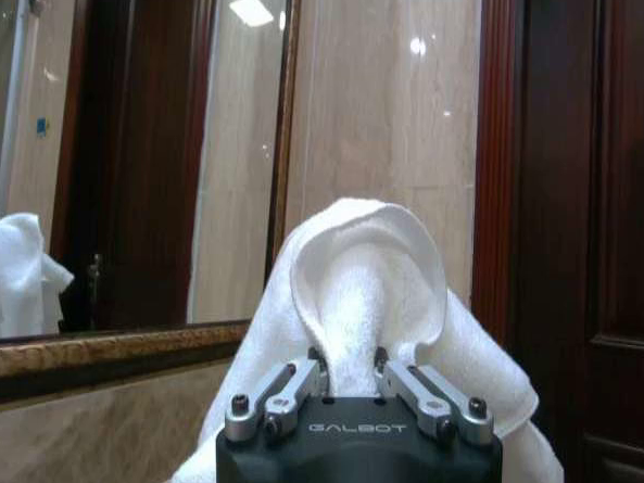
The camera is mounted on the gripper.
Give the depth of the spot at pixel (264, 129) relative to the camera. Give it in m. Approximately 0.927 meters.
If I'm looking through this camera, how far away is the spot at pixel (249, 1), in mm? Approximately 974 millimeters.
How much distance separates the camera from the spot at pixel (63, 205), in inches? Approximately 52.0 inches.
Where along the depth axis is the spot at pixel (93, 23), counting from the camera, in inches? Approximately 53.6 inches.
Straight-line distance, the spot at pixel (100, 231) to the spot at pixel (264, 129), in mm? Approximately 668 millimeters.
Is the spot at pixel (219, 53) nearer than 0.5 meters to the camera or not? No.
